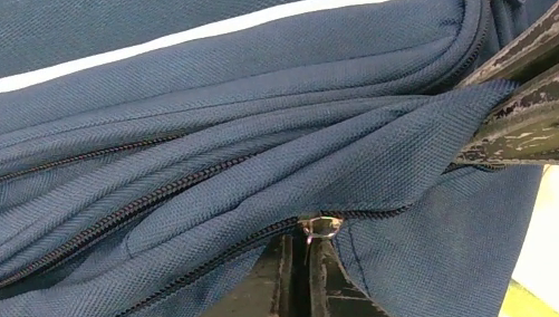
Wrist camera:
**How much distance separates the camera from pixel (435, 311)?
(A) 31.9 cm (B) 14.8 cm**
(B)

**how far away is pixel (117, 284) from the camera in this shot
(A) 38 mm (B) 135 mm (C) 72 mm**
(B)

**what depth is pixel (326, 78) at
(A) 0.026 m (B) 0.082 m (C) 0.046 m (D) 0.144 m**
(D)

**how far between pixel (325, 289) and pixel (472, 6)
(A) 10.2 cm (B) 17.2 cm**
(A)

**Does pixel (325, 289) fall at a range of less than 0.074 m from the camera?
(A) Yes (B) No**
(B)

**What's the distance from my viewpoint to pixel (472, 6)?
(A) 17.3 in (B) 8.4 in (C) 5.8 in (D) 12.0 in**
(C)

